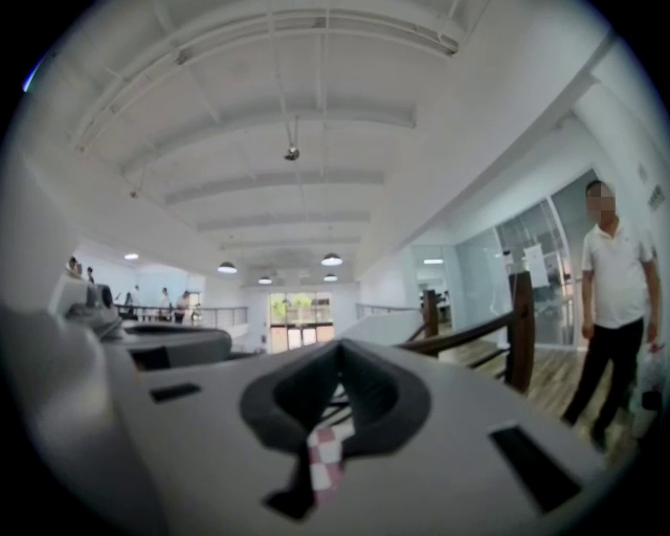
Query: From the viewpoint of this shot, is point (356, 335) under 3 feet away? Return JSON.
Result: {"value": false}
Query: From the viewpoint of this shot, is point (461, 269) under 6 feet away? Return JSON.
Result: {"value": false}
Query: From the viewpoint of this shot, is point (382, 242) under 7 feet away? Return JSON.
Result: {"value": false}
